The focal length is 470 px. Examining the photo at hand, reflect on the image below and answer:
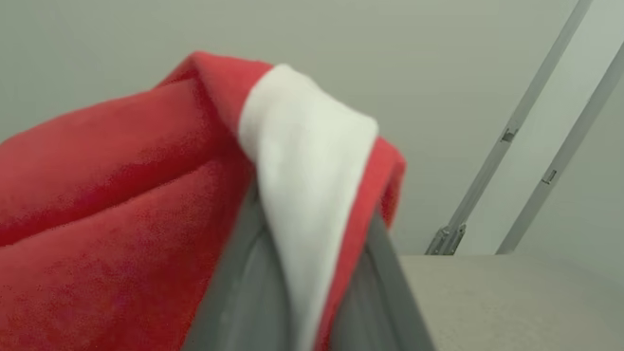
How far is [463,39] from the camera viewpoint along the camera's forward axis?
0.840 m

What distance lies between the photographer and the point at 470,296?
58.6 centimetres

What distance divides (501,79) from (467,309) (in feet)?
1.994

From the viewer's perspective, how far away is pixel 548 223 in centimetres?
110.0

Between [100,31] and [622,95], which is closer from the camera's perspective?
[100,31]

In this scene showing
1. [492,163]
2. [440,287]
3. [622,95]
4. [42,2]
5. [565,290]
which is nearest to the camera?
[42,2]

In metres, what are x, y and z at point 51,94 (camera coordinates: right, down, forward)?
(-0.289, -0.089, 0.503)

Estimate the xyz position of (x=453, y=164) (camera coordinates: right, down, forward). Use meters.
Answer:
(0.320, -0.025, 1.061)

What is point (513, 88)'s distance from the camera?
103.6 cm

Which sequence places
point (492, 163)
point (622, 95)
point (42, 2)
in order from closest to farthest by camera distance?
point (42, 2) → point (622, 95) → point (492, 163)

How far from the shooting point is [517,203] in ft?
3.837

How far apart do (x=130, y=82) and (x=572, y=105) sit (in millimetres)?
961

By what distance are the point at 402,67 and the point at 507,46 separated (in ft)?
0.970

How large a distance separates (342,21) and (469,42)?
0.316 m

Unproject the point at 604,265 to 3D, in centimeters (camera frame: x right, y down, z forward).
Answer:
(60.1, 18.4, 97.8)

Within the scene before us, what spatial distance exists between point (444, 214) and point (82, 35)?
0.918 metres

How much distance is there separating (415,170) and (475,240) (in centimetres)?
38.1

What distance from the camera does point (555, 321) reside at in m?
0.617

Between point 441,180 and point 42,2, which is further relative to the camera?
point 441,180

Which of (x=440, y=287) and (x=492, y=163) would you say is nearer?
(x=440, y=287)

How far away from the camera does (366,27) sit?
0.697 m

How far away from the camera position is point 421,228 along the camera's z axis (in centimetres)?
114.1

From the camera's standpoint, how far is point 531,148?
113.4cm
